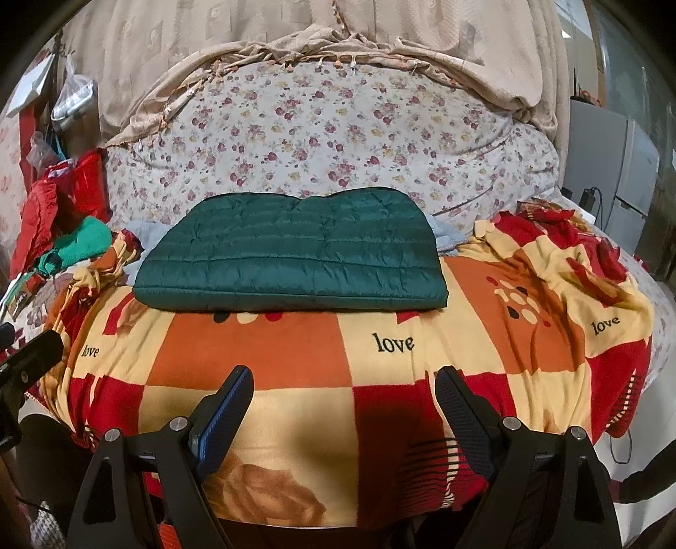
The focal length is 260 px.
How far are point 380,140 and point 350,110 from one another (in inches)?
4.50

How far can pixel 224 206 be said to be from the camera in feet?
1.459

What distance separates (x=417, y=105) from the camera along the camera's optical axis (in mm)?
531

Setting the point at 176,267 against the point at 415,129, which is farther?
the point at 415,129

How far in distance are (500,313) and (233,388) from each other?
385mm

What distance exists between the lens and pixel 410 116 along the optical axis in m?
0.547

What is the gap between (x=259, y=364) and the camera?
0.285m

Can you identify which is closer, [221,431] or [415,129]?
[221,431]

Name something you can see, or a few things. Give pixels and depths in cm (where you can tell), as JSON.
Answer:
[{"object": "blanket", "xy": [549, 321], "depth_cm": 34.8}, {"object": "white appliance", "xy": [613, 178]}]

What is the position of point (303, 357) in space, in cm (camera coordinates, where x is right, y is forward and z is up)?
(-4.2, 29.3, -6.6)

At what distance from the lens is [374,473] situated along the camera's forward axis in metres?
0.208

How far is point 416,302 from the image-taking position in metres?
0.322

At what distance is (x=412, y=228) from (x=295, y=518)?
0.433m

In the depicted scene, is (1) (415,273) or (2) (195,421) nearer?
(2) (195,421)

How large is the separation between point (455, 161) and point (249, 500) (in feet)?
2.733

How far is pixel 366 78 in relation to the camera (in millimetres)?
506

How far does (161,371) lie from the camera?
264 millimetres

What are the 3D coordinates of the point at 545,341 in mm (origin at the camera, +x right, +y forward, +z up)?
(307, 298, -62)
